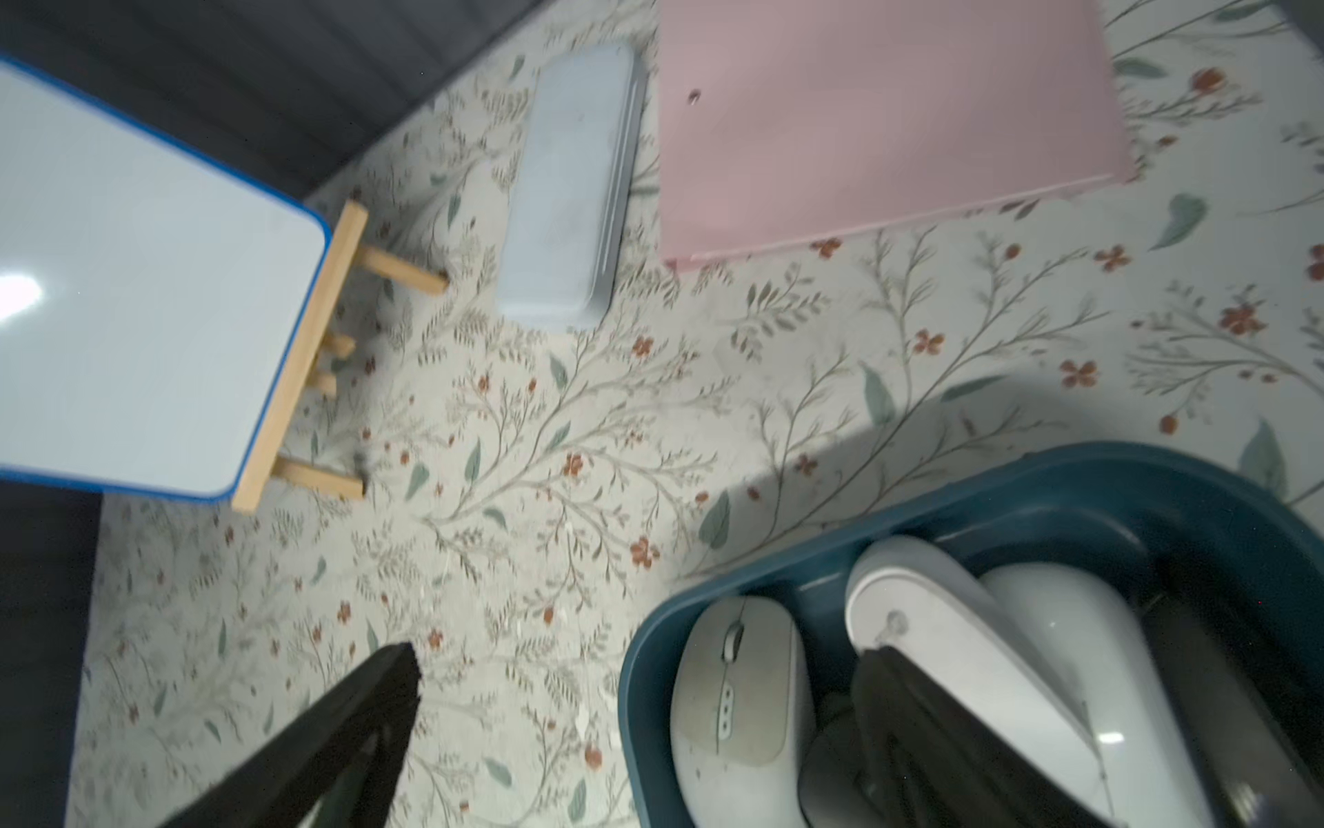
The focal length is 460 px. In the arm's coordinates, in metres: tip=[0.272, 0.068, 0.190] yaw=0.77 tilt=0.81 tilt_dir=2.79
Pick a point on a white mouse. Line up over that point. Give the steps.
White mouse: at (742, 705)
Where the gripper would land: (777, 587)
Gap right in the picture: about -0.013 m
Gap up in the picture: about -0.045 m
Picture right, in the arm's axes = (cos(yaw), sin(yaw)) = (cos(0.77), sin(0.77)) = (0.718, 0.696)
Picture up, in the arm's axes = (-sin(yaw), cos(yaw)) = (-0.696, 0.718)
Move = gap right * picture right + gap up * picture up = -0.013 * (0.718, 0.696) + (-0.045) * (-0.696, 0.718) = (0.022, -0.041) m
Target = tip + move = (0.272, 0.068) + (0.022, -0.041) = (0.294, 0.027) m
Length of the move = sqrt(0.022^2 + (-0.041)^2) = 0.047 m
Already lined up (within 0.02 m)? 0.047 >= 0.02, so no
